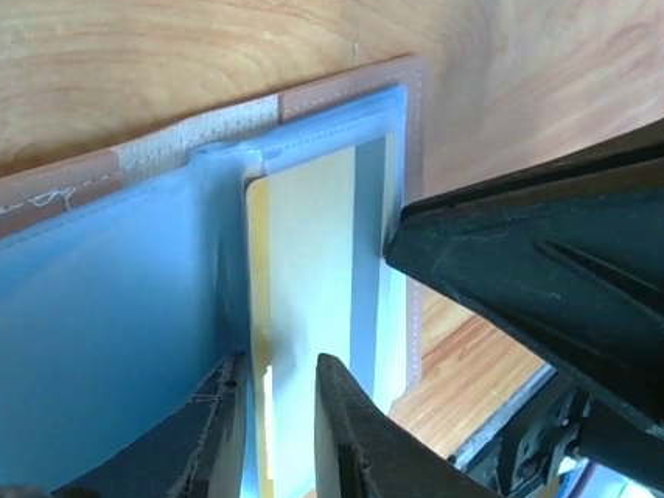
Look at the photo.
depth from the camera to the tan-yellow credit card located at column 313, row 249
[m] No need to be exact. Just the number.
0.16
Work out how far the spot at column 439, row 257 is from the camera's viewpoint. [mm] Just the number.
167
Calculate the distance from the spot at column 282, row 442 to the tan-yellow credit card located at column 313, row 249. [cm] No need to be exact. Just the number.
5
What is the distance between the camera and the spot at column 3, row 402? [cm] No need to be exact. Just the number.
11
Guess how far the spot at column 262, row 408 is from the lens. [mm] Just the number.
160
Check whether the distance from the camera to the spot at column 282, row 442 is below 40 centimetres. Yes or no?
yes
